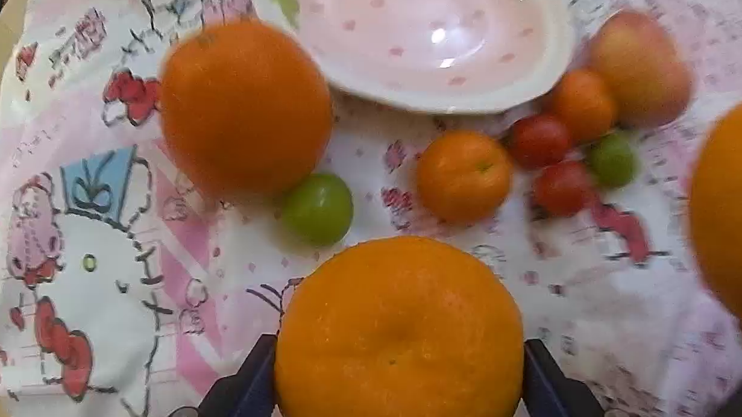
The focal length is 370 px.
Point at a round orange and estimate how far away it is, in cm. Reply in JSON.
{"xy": [399, 364], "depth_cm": 9.7}
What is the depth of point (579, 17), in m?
0.24
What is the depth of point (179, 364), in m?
0.15
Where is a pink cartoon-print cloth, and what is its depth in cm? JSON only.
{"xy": [125, 290], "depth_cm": 15.0}
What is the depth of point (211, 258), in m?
0.16
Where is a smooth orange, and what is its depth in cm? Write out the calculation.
Pixel: (463, 170)
Opposite edges: (416, 172), (510, 182)
Span in pixels = sqrt((510 - 416)**2 + (182 - 172)**2) = 95 px
Real span ~ 4.6 cm
Distance = focal length * real span / span in pixels = 370 * 4.6 / 95 = 17.9 cm
